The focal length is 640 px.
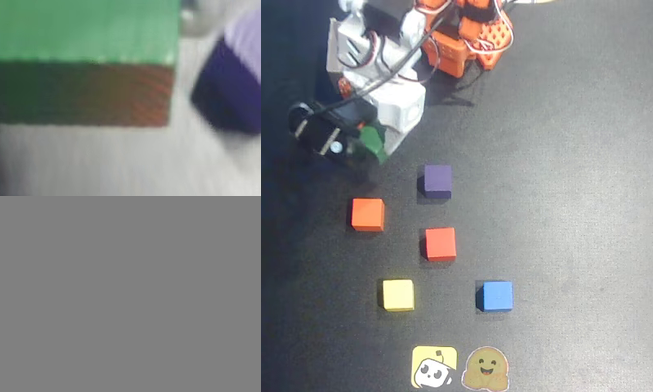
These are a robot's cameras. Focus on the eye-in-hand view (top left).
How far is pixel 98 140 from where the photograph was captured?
0.142m

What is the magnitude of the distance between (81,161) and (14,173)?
0.048ft

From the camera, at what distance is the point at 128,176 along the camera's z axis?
0.139m

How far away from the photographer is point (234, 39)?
0.124 m

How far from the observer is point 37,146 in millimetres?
141

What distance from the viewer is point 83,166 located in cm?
14.0

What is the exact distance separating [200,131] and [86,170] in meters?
0.027

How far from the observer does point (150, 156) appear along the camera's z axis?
141 millimetres

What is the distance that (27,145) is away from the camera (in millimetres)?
141

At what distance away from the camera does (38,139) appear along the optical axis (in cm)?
14.2

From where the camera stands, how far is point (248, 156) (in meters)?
0.141

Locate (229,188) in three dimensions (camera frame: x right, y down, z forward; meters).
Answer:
(0.022, 0.020, 0.139)

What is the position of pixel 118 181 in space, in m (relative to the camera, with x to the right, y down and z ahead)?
(-0.003, 0.018, 0.139)

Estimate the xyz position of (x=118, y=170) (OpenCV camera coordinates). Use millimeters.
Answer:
(-3, 16, 139)
